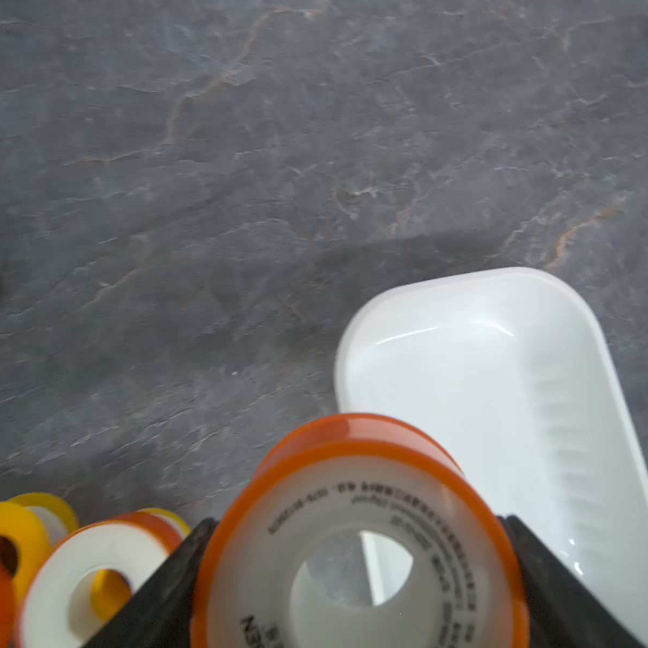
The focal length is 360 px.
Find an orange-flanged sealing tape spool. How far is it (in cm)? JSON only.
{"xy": [355, 476], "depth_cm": 7.7}
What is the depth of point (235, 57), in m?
0.30
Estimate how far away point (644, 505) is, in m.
0.20
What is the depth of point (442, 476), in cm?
7.4
